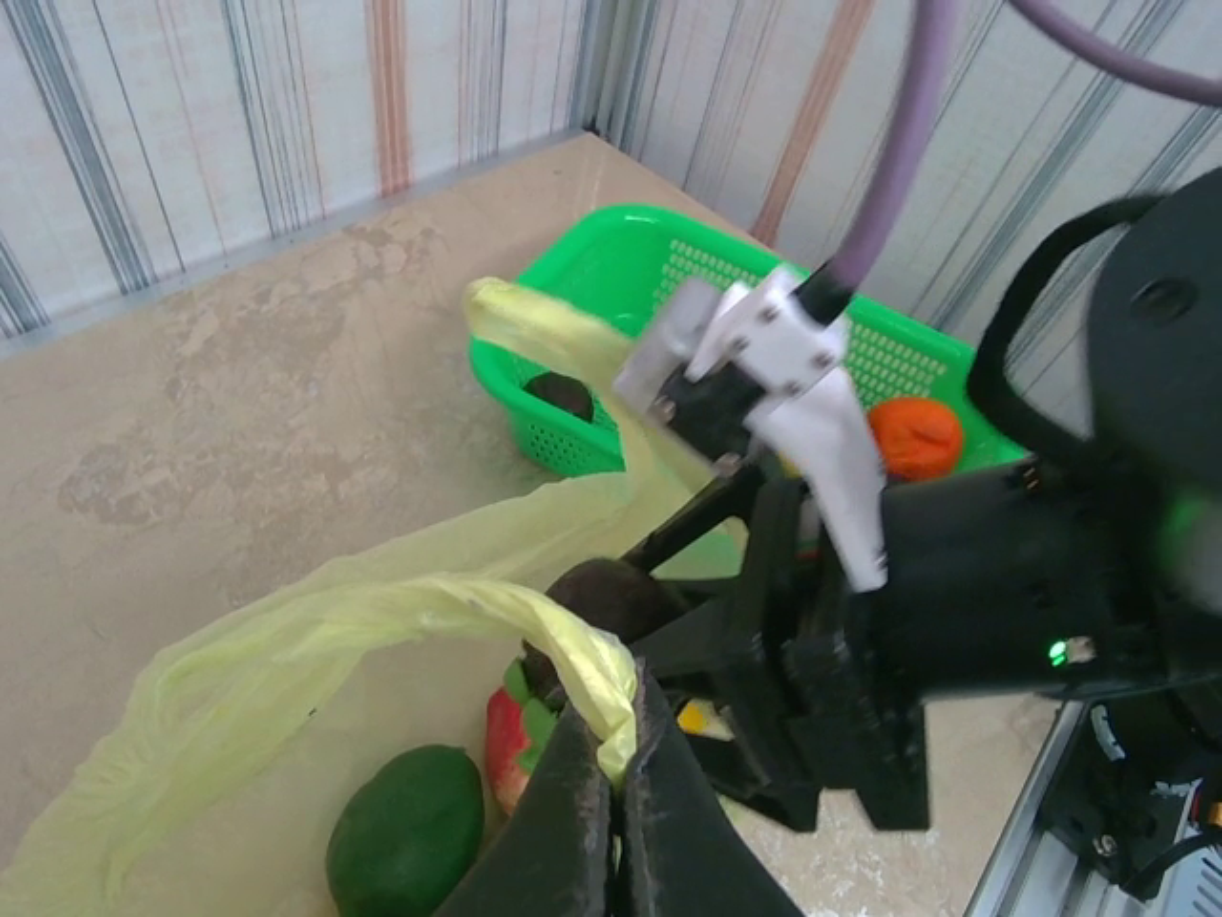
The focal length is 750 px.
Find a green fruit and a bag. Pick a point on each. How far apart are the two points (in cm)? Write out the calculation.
Green fruit: at (405, 839), depth ≈ 34.0 cm
Bag: at (210, 826), depth ≈ 37.7 cm
Difference in the image plane ≈ 11.1 cm
Depth difference = 37.7 - 34.0 = 3.7 cm
Straight-line distance = √(difference in the image plane² + depth difference²) = √(11.1² + 3.7²) = 11.7 cm
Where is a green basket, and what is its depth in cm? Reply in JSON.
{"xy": [617, 266], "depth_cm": 64.2}
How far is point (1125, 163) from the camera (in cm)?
60.6
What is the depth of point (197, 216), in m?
0.63
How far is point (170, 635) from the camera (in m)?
0.43
